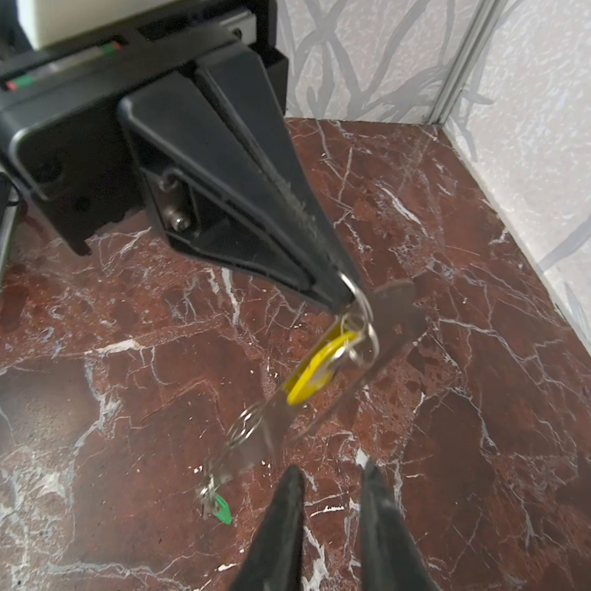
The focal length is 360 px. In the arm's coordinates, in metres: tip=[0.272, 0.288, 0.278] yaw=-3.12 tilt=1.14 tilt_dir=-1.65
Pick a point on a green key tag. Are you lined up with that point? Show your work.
Green key tag: at (223, 513)
Where the gripper would land if lowered vertically: (256, 544)
Offset right in the picture: about -0.031 m
Offset up in the picture: about 0.022 m
Picture right, in the arm's axes = (cos(yaw), sin(yaw)) = (cos(-3.12), sin(-3.12)) = (-1.000, -0.022)
Picture up, in the arm's axes = (-sin(yaw), cos(yaw)) = (0.022, -1.000)
Move = offset right * picture right + offset up * picture up = -0.031 * (-1.000, -0.022) + 0.022 * (0.022, -1.000) = (0.031, -0.021) m
Target = tip + move = (0.272, 0.288) + (0.031, -0.021) = (0.303, 0.267) m
Length of the move = sqrt(0.031^2 + (-0.021)^2) = 0.037 m
Lined up (within 0.02 m)? 0.037 >= 0.02, so no
